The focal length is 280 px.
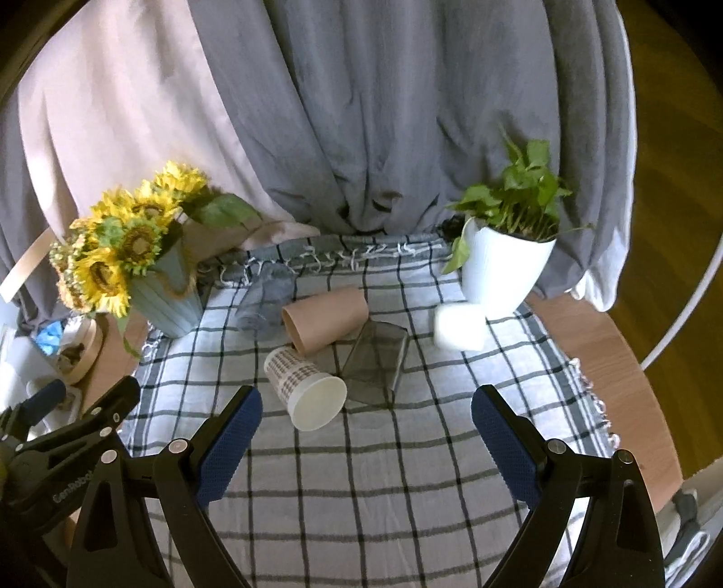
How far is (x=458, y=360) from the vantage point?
1.213 feet

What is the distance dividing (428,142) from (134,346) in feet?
2.104

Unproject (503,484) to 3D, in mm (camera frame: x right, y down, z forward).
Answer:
(158, 199, 241)

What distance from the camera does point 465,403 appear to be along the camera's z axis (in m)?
0.323

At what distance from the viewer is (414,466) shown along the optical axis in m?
0.272

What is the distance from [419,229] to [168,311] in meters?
0.473

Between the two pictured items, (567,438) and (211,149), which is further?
(211,149)

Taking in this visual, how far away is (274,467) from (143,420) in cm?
23.5

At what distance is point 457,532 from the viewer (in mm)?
211

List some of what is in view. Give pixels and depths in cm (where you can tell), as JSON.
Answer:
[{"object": "checked paper cup", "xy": [304, 389], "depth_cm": 27.4}, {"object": "smoky square glass", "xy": [377, 362]}, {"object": "clear glass", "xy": [265, 303]}, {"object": "tan paper cup", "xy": [326, 319], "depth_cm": 36.1}, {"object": "white plant pot", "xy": [506, 267], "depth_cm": 34.0}, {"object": "white cup", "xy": [459, 333], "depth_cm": 34.7}]

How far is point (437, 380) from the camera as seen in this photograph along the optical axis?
13.77 inches

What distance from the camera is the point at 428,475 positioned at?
0.263m

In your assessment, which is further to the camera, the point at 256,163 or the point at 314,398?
the point at 256,163

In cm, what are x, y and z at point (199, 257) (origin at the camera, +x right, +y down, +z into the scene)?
(-32.6, -10.1, 47.4)

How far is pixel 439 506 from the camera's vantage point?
235mm

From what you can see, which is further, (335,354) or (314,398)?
(335,354)

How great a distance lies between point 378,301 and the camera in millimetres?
457

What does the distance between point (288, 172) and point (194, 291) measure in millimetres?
260
